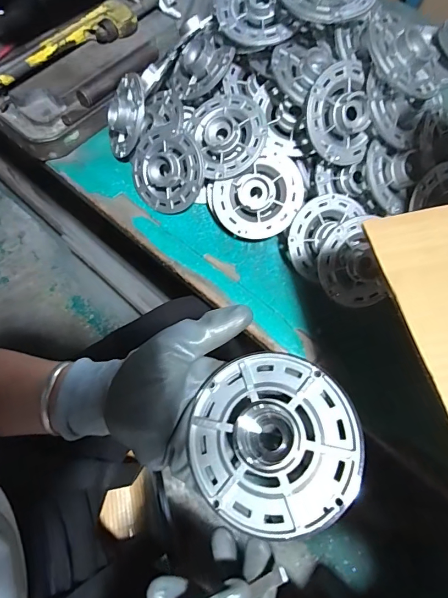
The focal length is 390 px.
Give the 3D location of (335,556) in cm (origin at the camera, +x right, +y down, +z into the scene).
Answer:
(27.1, 63.4, 102.5)

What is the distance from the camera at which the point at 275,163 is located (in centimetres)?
48.5

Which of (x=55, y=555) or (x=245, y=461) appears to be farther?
(x=55, y=555)

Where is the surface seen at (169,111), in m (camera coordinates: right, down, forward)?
(-0.077, -0.262, 0.528)

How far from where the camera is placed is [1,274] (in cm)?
122.8

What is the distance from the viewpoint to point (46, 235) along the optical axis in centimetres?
127.8

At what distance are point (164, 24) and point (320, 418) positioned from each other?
63.8 centimetres

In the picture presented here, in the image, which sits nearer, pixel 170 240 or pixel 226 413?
pixel 226 413

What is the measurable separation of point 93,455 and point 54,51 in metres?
0.56

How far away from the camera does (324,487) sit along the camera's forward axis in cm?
24.1

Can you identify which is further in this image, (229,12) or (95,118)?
(95,118)

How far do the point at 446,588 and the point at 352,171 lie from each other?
120.4cm

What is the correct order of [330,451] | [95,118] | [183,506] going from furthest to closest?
[183,506]
[95,118]
[330,451]

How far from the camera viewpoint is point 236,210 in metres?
0.50

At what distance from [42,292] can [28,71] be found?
0.80m

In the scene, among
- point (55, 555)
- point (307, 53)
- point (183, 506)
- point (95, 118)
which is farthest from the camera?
point (183, 506)

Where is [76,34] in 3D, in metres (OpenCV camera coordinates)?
(-0.222, -0.395, 0.552)

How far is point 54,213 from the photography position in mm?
1061

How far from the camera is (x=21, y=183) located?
1.09m

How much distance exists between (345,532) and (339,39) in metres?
1.05

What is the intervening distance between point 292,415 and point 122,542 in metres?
0.41

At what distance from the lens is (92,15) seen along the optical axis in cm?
55.7

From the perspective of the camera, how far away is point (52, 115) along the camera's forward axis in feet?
1.76
